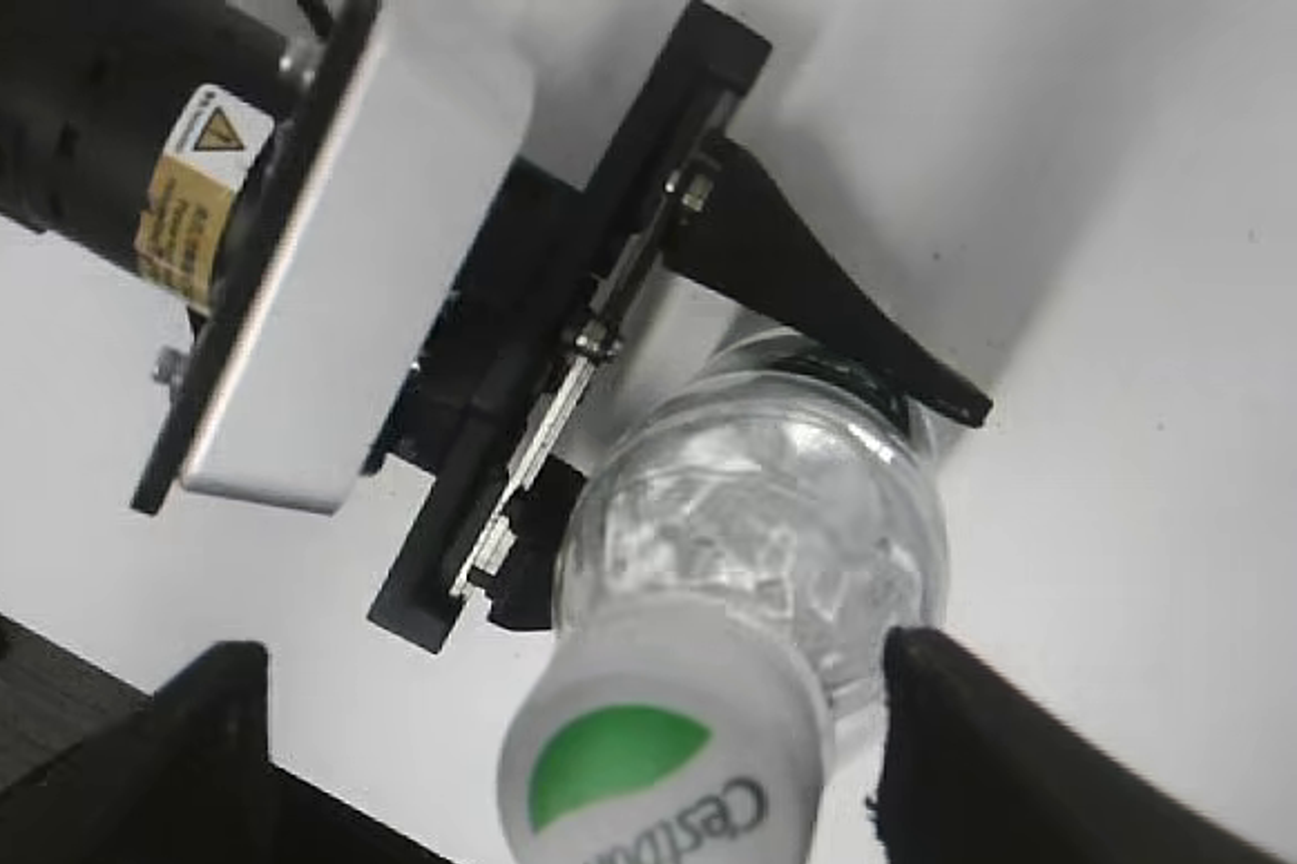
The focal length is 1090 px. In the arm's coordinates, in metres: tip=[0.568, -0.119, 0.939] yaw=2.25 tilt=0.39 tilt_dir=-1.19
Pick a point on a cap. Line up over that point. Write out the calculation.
Cap: pixel (650, 807)
Going straight down, the gripper lands at: (577, 724)
Offset right in the picture ≈ 0.014 m
Offset up in the picture ≈ 0.004 m
Picture right, in the arm's axes = (cos(yaw), sin(yaw)) = (cos(2.25), sin(2.25)) = (-0.628, 0.778)
Picture up, in the arm's axes = (-sin(yaw), cos(yaw)) = (-0.778, -0.628)
Move = offset right · picture right + offset up · picture up = 0.014 · (-0.628, 0.778) + 0.004 · (-0.778, -0.628) = (-0.012, 0.008) m
New position = tip + move = (0.568, -0.119) + (-0.012, 0.008) = (0.556, -0.111) m
Distance to move = √((-0.012)² + 0.008²) = 0.014 m
Lined up before the move (within 0.02 m)? 0.014 < 0.02, so yes
